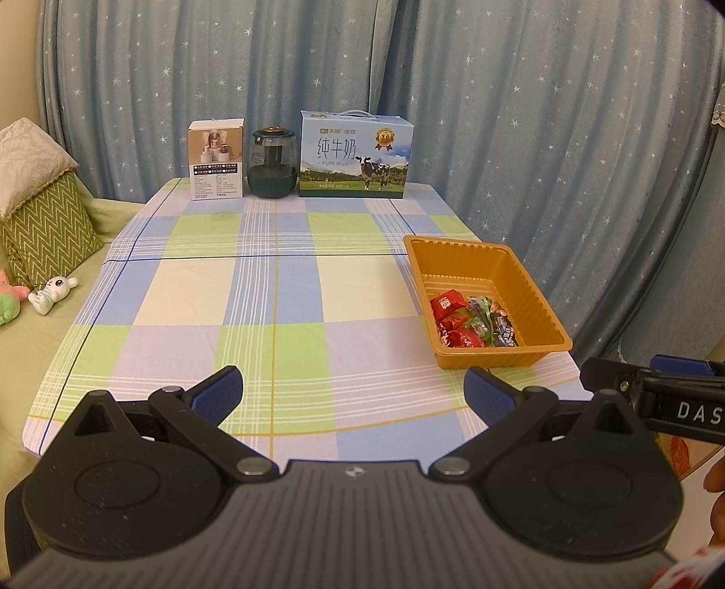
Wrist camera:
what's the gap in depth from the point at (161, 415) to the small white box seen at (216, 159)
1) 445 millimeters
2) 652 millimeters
2
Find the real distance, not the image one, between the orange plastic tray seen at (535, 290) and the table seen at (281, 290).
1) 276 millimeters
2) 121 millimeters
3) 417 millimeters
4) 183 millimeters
3
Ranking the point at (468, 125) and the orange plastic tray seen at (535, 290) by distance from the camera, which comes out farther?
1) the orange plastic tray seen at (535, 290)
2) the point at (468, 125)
2
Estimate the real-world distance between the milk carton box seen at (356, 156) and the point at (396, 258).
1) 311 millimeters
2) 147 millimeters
1
